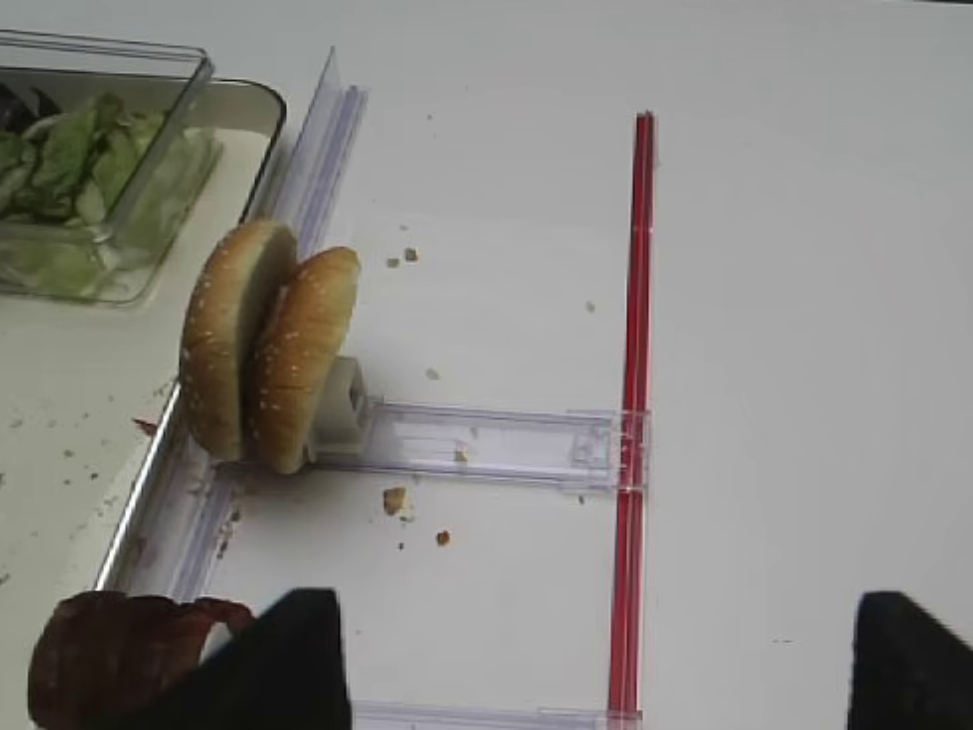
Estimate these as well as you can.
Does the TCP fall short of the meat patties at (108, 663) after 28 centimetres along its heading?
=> no
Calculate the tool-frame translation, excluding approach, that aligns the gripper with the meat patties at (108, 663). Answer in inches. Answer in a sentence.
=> The in-plane displacement from the gripper axis to the meat patties at (108, 663) amounts to 5.5 inches left and 4.0 inches down.
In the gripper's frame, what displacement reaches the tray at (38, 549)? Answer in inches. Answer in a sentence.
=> In the gripper's frame, the offset from the fingertips to the tray at (38, 549) is 8.3 inches left, 4.5 inches down and 8.9 inches forward.
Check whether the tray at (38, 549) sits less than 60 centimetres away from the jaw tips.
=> yes
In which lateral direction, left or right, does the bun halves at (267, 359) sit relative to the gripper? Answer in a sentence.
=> In the photo, the bun halves at (267, 359) is found to the left of the gripper.
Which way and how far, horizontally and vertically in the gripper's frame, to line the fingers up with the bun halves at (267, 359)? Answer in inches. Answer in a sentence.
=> To center the bun halves at (267, 359) on the tool axis, the gripper moves 4.5 inches left and 1.5 inches down.
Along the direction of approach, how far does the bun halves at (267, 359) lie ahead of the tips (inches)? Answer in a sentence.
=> The approach depth from the fingertips to the bun halves at (267, 359) is about 8.7 inches.
